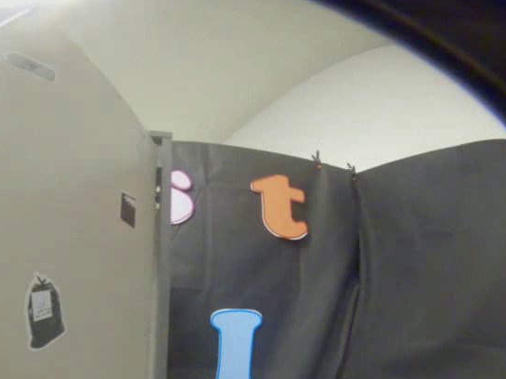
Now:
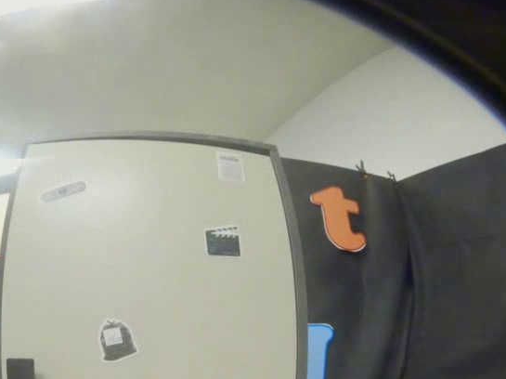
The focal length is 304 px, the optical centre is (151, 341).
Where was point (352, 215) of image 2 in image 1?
[296, 203]
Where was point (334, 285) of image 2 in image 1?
[267, 272]
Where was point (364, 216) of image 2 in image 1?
[310, 205]
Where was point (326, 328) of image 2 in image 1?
[253, 315]
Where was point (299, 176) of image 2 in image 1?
[245, 163]
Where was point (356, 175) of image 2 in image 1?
[309, 164]
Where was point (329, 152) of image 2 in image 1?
[286, 143]
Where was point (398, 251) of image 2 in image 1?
[345, 242]
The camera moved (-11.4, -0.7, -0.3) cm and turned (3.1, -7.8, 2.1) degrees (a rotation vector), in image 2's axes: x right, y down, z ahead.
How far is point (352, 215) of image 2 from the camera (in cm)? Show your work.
In image 1: (296, 203)
Lens distortion: too large to triangulate
Estimated depth ≈ 76.6 cm
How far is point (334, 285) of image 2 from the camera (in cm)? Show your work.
In image 1: (267, 272)
Lens distortion: too large to triangulate
Estimated depth ≈ 80.3 cm
